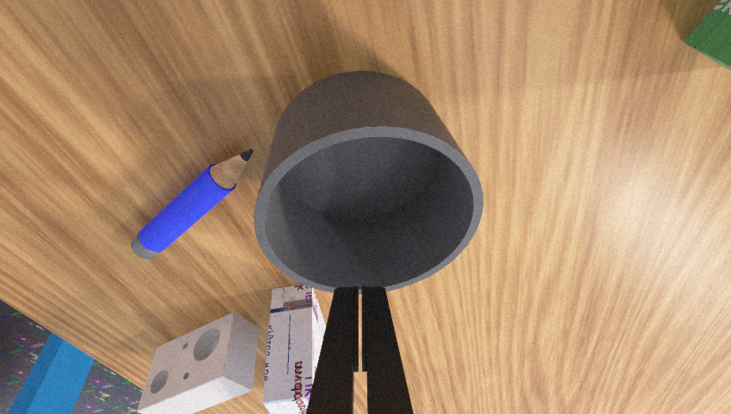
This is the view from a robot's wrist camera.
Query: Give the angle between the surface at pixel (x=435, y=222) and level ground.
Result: 86 degrees.
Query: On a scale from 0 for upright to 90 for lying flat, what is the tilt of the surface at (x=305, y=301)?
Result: 0 degrees.
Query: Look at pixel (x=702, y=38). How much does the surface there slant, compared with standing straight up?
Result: 0 degrees.
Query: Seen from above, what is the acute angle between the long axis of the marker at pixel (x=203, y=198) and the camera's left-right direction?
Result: 40 degrees.
